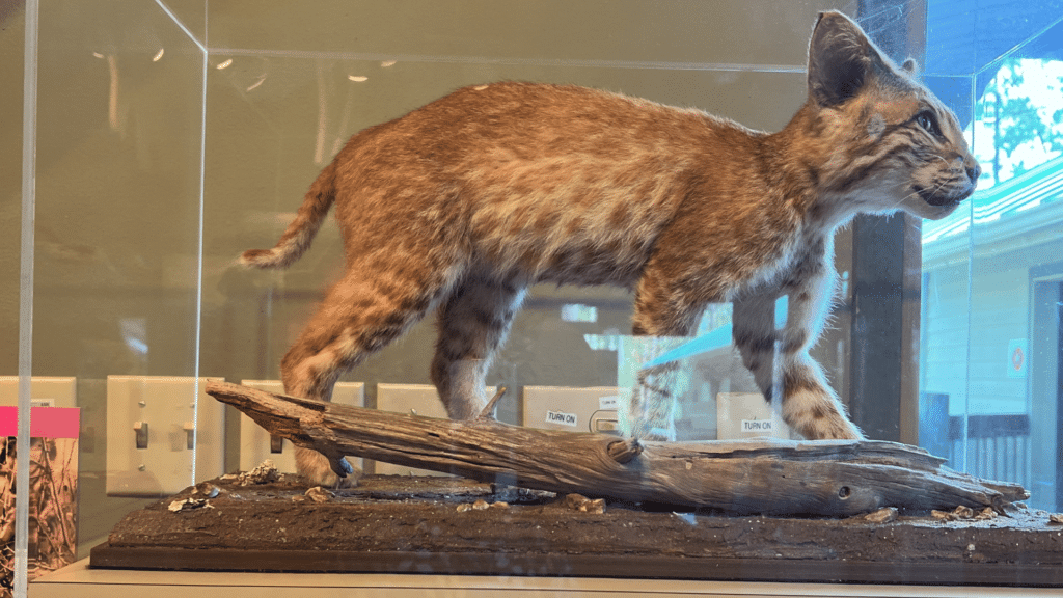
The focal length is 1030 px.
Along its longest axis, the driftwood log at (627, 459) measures 62.8 cm.
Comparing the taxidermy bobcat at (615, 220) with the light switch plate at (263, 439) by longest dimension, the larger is the taxidermy bobcat.
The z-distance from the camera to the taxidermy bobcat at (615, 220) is 86.8 cm.
